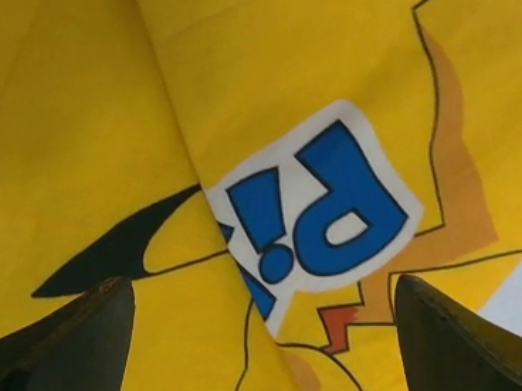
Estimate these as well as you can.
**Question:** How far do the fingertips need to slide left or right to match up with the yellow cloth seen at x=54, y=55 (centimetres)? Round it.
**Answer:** left by 6

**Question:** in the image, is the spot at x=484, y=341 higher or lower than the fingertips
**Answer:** lower

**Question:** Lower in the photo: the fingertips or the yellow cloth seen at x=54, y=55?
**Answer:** the fingertips

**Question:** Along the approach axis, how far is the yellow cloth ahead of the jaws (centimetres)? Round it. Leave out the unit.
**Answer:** 6

